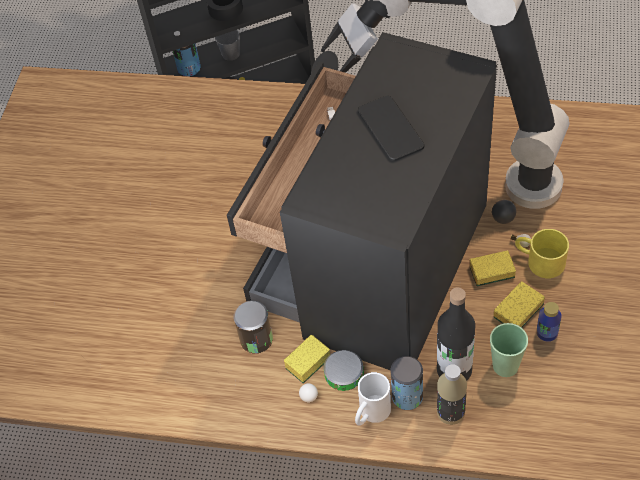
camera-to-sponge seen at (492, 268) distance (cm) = 247
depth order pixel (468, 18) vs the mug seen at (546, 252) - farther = pixel (468, 18)
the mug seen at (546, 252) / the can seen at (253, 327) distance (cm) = 70
